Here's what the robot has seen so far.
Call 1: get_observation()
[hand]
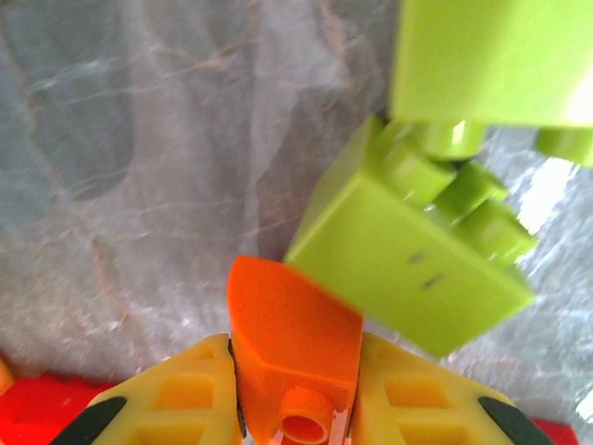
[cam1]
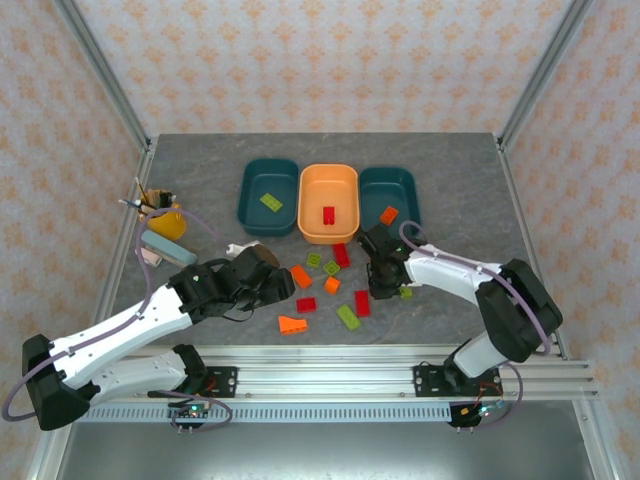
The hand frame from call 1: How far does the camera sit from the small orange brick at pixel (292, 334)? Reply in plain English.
Relative to the camera, the small orange brick at pixel (292, 334) sits at a depth of 6.9 centimetres.
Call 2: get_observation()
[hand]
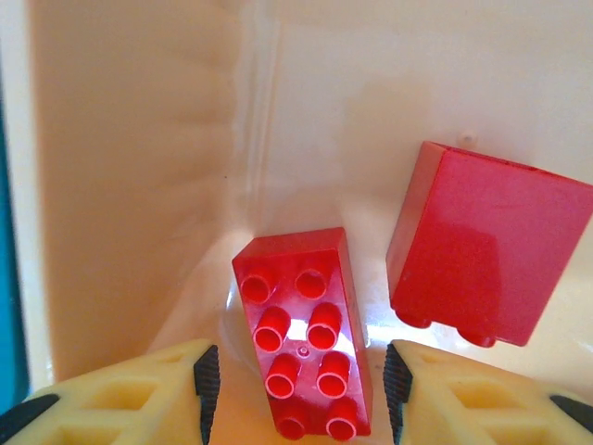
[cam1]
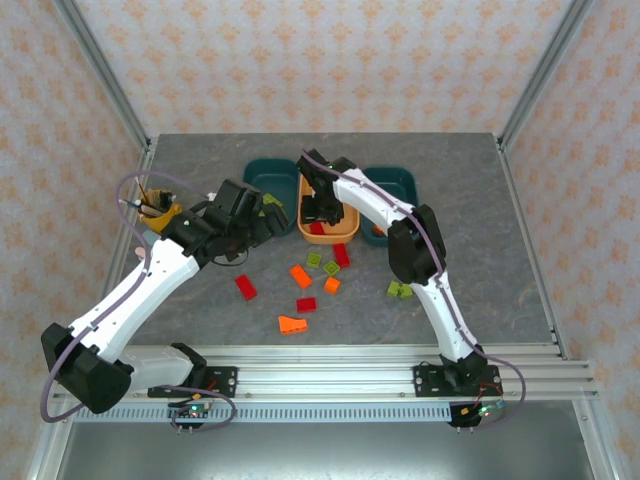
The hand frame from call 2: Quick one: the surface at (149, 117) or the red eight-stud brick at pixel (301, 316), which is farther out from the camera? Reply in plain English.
Between the red eight-stud brick at pixel (301, 316) and the surface at (149, 117), the more distant from the lens is the red eight-stud brick at pixel (301, 316).
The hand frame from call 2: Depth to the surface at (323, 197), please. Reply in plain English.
Looking through the camera, the surface at (323, 197) is about 11.3 centimetres away.
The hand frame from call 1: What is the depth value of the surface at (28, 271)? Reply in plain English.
The surface at (28, 271) has a depth from the camera of 12.6 centimetres.
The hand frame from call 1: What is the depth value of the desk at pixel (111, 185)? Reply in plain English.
The desk at pixel (111, 185) lies at roughly 9.7 centimetres from the camera.
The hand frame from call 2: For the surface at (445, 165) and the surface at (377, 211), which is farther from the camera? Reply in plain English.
Between the surface at (445, 165) and the surface at (377, 211), the object deeper in the scene is the surface at (377, 211).
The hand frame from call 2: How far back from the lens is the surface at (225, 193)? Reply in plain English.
From where the picture was taken, the surface at (225, 193) is about 11.2 centimetres away.
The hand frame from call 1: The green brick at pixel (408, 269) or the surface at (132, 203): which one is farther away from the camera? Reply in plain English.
Comparing how far the green brick at pixel (408, 269) and the surface at (132, 203) are from the camera, the farther is the surface at (132, 203).
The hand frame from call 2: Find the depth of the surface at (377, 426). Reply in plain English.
The camera sees the surface at (377, 426) at a depth of 13.0 centimetres.
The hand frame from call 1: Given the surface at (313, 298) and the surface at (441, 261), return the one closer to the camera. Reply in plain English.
Between the surface at (441, 261) and the surface at (313, 298), the nearer to the camera turns out to be the surface at (441, 261).
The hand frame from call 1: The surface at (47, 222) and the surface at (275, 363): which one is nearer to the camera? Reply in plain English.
In the depth comparison of the surface at (47, 222) and the surface at (275, 363), the closer one is the surface at (275, 363).
